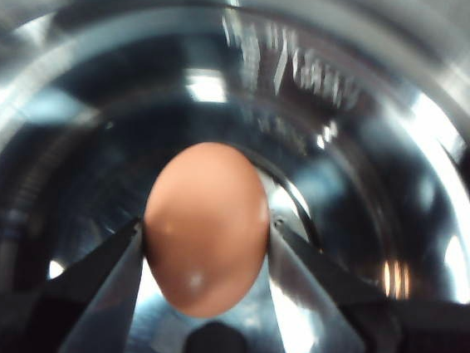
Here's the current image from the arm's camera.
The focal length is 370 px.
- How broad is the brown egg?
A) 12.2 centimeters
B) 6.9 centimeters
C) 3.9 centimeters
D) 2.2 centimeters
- C) 3.9 centimeters
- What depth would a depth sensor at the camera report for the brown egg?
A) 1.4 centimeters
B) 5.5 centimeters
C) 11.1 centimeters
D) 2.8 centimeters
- C) 11.1 centimeters
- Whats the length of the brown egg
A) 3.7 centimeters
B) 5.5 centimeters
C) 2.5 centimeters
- B) 5.5 centimeters
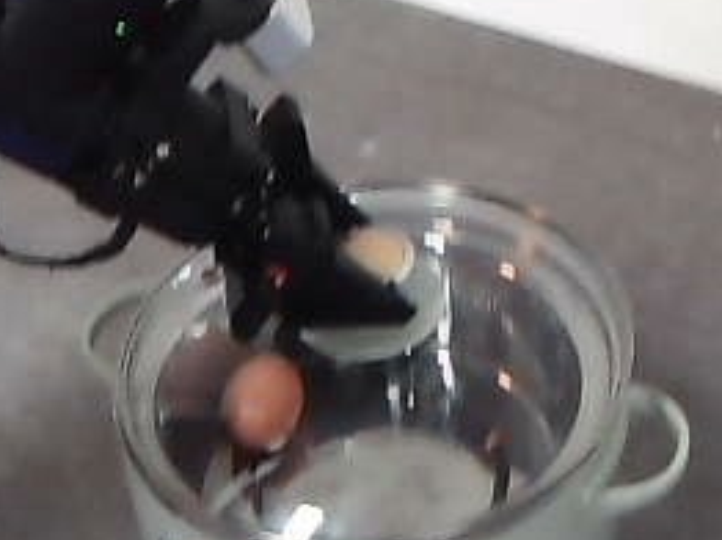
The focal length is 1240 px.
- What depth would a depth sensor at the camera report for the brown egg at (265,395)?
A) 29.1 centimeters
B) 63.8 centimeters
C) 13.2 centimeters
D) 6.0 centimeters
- B) 63.8 centimeters
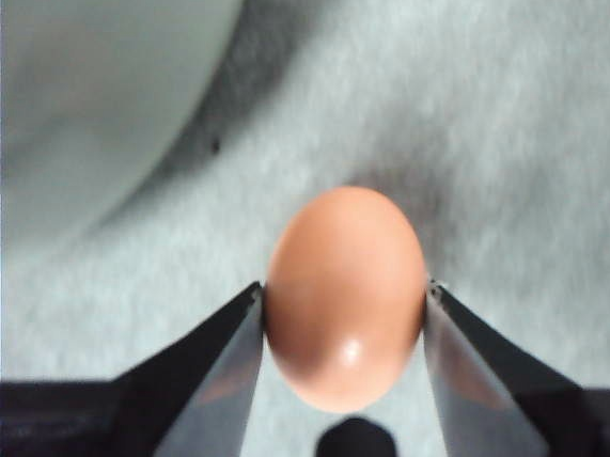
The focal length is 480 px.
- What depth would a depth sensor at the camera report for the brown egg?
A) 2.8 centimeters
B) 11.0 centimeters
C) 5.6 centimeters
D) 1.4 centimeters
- B) 11.0 centimeters
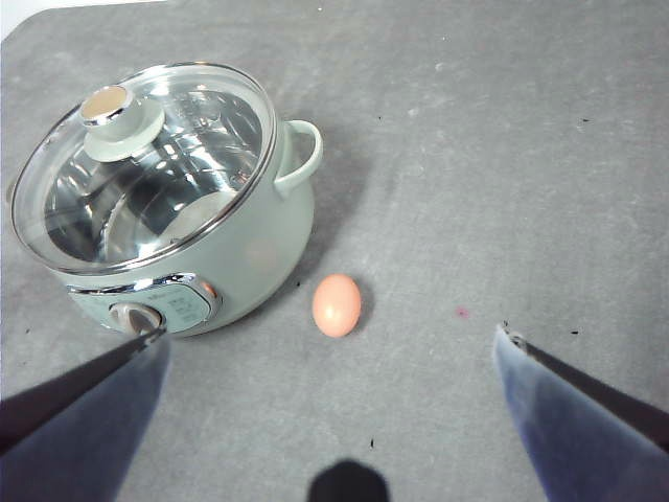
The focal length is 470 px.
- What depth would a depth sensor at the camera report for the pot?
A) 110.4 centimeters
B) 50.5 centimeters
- B) 50.5 centimeters
